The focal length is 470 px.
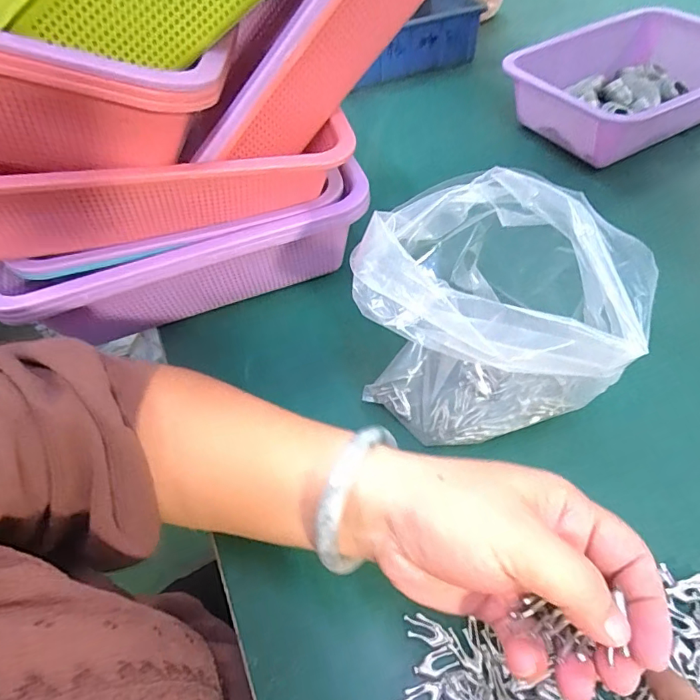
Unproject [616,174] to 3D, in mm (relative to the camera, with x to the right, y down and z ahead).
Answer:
(303, -199, 530)

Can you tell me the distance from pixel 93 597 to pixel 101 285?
0.211 metres

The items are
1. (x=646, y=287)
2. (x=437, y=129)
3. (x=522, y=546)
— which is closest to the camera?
(x=522, y=546)

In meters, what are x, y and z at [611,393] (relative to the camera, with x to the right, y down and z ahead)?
(0.197, 0.033, 0.351)

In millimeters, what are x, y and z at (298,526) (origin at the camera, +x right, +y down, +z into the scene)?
(-25, 85, 228)

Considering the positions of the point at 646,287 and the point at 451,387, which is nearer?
the point at 646,287

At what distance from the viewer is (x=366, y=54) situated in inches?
13.87

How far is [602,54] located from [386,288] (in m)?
0.590

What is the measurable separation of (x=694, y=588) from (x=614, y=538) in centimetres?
13.2

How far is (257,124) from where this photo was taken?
1.085 ft

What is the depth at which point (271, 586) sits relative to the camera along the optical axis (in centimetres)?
28.7

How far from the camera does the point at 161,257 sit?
35.2 cm

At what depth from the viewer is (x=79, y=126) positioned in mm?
278

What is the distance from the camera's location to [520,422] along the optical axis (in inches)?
12.78

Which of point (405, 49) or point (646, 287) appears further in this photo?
point (405, 49)

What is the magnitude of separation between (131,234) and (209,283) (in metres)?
0.065

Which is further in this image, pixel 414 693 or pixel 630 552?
pixel 414 693

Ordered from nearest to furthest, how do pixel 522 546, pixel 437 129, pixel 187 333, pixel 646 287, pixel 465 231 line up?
pixel 522 546, pixel 646 287, pixel 465 231, pixel 187 333, pixel 437 129

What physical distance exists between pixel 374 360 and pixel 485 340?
0.170 m

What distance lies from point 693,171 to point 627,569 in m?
0.513

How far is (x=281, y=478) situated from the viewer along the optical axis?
22.6cm

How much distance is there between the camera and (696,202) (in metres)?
0.484

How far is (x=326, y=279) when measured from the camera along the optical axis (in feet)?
1.480
